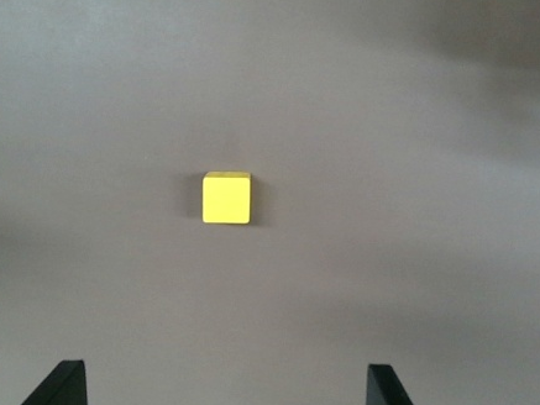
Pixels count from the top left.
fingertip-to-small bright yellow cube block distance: 13.8 in
